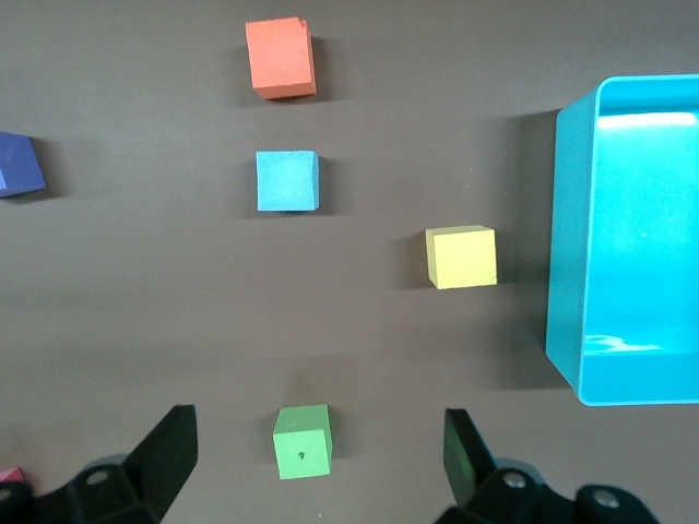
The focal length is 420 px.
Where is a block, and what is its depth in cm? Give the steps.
Pixel: (280, 49)
Endpoints: (249, 61), (312, 54)
Apparent span = √((312 − 249)² + (61 − 54)²) = 63 px
Physical span ≈ 6.3 cm
Distance = focal length × physical span / apparent span = 420 × 6.3 / 63 = 42.0 cm
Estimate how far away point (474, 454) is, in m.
0.12
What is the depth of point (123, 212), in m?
0.50
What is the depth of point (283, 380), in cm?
53.9
